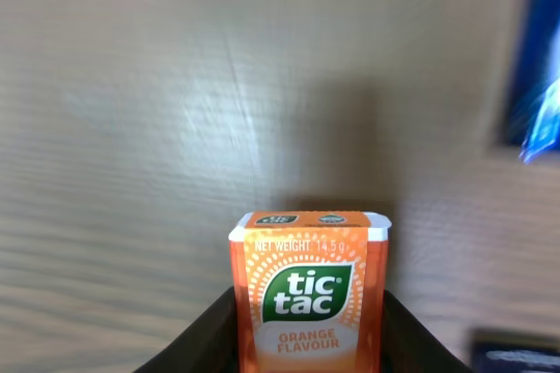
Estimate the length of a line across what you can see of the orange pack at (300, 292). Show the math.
Physical size ≈ 3.5 cm
Endpoints: (235, 292), (383, 292)
Size in pixels = 383 − 235 = 148 px
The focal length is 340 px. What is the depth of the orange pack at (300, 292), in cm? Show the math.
Distance from the camera = focal length × physical size / size in pixels = 340 × 3.5 / 148 = 8.0 cm
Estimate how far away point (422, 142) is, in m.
0.130
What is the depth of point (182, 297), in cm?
14.1
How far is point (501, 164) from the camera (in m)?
0.130
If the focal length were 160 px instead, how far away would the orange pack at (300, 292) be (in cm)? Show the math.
Distance from the camera = focal length × physical size / size in pixels = 160 × 3.5 / 148 = 3.8 cm
